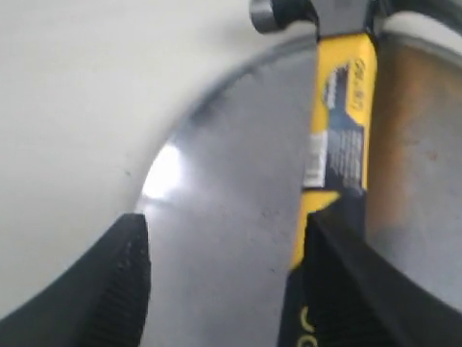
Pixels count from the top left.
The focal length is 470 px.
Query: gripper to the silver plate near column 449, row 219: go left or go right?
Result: right
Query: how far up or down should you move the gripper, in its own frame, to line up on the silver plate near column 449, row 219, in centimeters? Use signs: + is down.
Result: 3.3
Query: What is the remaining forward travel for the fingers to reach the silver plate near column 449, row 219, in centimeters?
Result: 6.3
